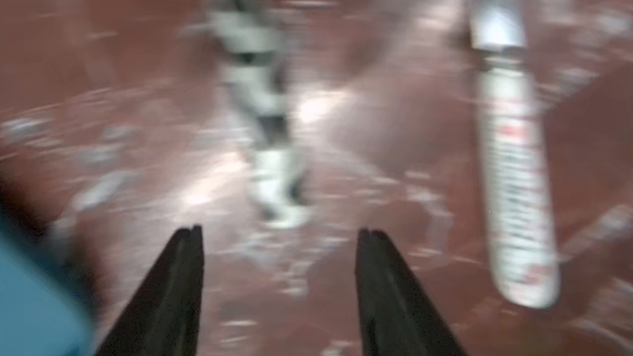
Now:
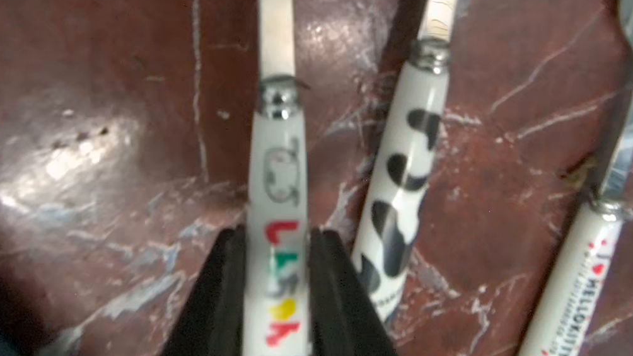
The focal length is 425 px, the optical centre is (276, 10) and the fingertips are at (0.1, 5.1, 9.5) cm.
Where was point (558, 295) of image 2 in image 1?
[491, 170]
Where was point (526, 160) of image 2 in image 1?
[397, 33]
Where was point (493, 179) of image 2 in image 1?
[367, 57]
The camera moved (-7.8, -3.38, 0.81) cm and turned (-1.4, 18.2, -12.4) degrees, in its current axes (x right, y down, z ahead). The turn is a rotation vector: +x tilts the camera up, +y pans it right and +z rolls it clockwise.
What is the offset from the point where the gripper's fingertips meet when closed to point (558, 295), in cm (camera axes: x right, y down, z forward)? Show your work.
In image 1: (491, 170)
Lens distortion: small
Without the rotation = (491, 170) rotated by (1.4, -18.2, 12.4) degrees = (307, 170)
Shift in x = 307 − 558 = -251 px
Pixels from centre = 307 − 276 = 31 px
Depth = (focal length × move right − pixels from centre × move ahead) ÷ shift = (425 × (-7.8) − 31 × 0.81) ÷ (-251) = (-3315 − 25.11) ÷ (-251) = -3340.11 ÷ (-251) = 13.3 cm
Right of the camera ≈ 8.9 cm
Down from the camera ≈ 8.4 cm
From the fingertips = (right, down, depth) − fingertips = (8.9, 8.4, 13.3) − (0.1, 5.1, 9.5) = (8.8, 3.3, 3.8) cm
Between the fingers? no
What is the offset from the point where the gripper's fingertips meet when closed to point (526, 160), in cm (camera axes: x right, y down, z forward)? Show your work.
In image 1: (397, 33)
Lens distortion: small
Without the rotation = (397, 33) rotated by (1.4, -18.2, 12.4) degrees = (254, 32)
Shift in x = 254 − 526 = -272 px
Pixels from centre = 254 − 276 = -22 px
Depth = (focal length × move right − pixels from centre × move ahead) ÷ shift = (425 × (-7.8) − (-22) × 0.81) ÷ (-272) = (-3315 − (-17.82)) ÷ (-272) = -3297.18 ÷ (-272) = 12.1 cm
Right of the camera ≈ 7.1 cm
Down from the camera ≈ 4.0 cm
From the fingertips = (right, down, depth) − fingertips = (7.1, 4.0, 12.1) − (0.1, 5.1, 9.5) = (7.0, -1.1, 2.6) cm
Between the fingers? no
